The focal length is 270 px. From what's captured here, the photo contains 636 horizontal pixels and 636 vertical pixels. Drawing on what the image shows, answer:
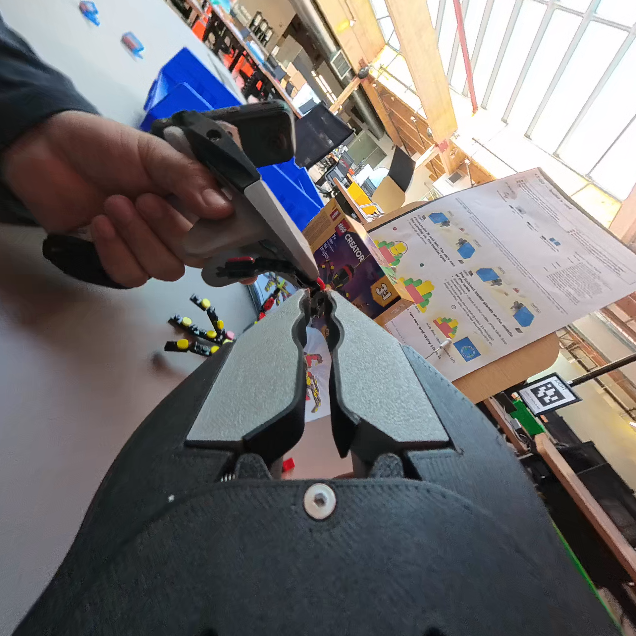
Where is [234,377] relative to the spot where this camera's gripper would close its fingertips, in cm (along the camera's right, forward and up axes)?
(-2.5, -7.2, -3.2)

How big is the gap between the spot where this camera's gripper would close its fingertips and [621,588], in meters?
2.179

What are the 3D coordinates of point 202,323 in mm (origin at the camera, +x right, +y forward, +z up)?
(-110, 254, -6)

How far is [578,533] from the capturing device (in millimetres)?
1310

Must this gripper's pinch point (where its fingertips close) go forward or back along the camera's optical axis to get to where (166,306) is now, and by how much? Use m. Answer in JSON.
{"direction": "forward", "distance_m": 0.082}

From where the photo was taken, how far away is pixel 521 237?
0.448m

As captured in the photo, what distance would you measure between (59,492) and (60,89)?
22.6cm

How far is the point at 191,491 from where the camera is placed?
0.054 m

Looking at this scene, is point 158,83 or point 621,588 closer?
point 158,83

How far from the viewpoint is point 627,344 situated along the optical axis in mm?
4220

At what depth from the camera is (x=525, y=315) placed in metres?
0.386

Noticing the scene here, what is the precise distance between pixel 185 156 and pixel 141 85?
1.617ft

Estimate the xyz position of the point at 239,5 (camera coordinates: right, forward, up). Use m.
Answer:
(-1.429, 4.848, 5.672)

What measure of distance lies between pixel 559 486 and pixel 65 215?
6.661 ft

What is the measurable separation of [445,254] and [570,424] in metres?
5.634

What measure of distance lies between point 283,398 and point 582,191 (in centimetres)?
729.0

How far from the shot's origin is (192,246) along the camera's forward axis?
5.87 inches

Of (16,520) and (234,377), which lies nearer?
(234,377)

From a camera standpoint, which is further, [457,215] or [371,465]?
[457,215]

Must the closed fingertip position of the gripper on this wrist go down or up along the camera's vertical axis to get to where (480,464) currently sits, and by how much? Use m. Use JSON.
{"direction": "down", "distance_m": 0.047}

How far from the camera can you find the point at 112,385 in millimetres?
169

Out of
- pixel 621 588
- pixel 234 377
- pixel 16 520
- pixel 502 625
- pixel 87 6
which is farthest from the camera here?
pixel 621 588

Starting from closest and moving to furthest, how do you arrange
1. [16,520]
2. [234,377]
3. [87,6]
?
[234,377] < [16,520] < [87,6]

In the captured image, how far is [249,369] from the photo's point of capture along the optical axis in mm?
84

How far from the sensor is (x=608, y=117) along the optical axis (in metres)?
4.094

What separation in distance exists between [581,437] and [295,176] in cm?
586.0

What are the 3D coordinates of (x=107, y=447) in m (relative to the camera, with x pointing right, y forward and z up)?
(-0.118, 0.150, -0.072)
